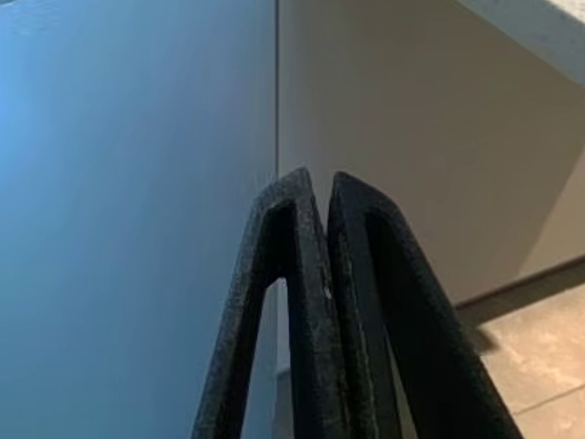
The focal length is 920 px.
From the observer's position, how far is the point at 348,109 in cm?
108.4

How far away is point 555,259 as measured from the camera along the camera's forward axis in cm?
148.5

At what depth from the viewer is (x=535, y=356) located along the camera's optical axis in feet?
4.834

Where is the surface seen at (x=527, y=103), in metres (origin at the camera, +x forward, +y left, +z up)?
(1.235, -0.305, 0.153)

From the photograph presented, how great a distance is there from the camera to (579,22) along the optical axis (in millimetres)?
587

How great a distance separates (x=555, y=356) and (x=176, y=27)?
0.903m

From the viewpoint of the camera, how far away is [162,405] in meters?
1.128

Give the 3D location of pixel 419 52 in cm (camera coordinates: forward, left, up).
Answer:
(109.2, -14.7, 19.5)

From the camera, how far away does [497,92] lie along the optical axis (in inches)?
46.89

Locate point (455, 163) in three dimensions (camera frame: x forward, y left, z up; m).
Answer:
(1.240, -0.214, 0.075)

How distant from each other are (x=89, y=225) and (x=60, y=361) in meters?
0.179

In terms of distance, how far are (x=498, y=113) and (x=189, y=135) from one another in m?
0.480

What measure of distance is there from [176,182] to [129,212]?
0.056m

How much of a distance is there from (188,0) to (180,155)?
0.533ft

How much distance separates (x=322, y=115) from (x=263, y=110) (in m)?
0.140

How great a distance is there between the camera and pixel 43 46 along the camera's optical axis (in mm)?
786

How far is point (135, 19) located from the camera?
0.812m

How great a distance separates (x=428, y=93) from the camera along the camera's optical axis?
1.138m
